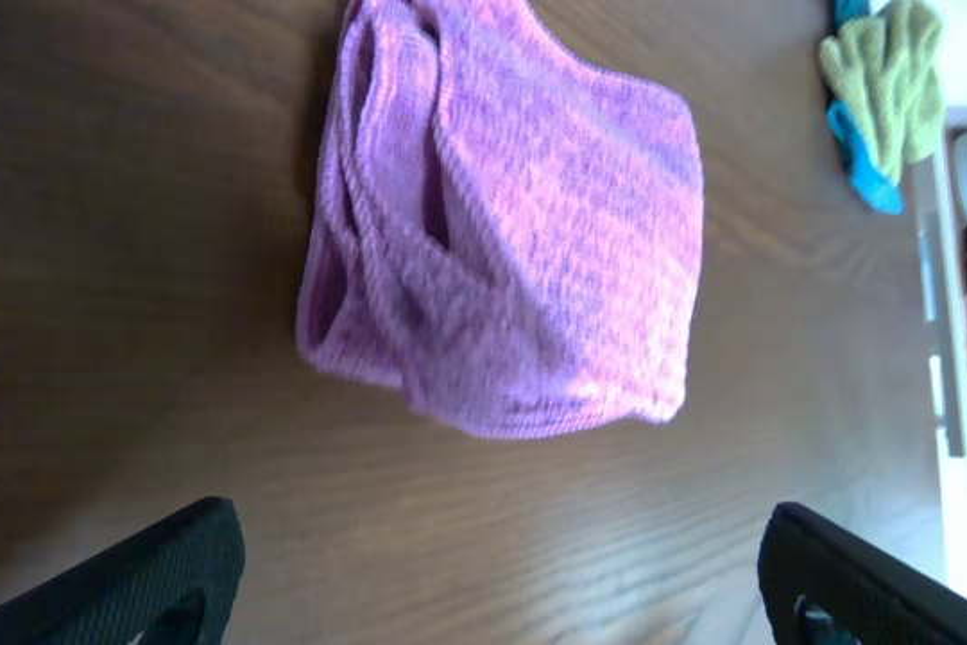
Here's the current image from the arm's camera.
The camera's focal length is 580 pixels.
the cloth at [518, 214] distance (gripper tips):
2.9 in.
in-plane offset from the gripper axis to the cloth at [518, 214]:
Right: 0.2 in / up: 1.4 in.
